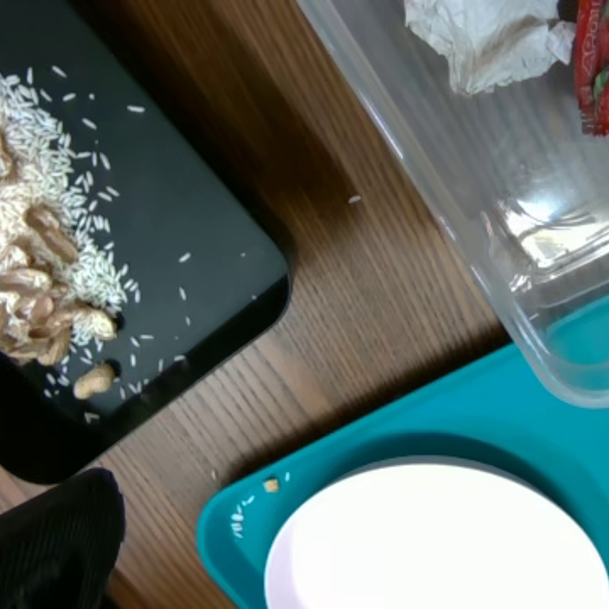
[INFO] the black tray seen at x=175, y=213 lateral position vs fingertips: left 4 inches
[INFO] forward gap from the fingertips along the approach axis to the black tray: 7 inches
